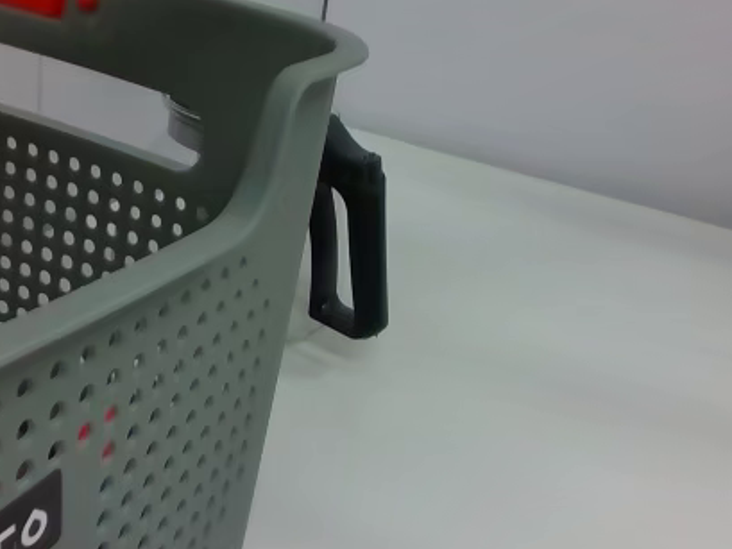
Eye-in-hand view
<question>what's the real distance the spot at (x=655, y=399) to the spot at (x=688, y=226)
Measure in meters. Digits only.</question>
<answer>0.295</answer>
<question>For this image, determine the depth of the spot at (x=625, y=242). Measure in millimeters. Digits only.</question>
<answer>777</answer>
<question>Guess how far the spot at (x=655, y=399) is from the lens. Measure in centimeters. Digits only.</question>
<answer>57.0</answer>
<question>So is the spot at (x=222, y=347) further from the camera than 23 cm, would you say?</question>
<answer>Yep.</answer>
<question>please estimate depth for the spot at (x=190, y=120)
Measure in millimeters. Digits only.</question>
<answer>507</answer>
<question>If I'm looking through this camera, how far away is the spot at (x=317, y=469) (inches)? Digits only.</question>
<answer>18.0</answer>
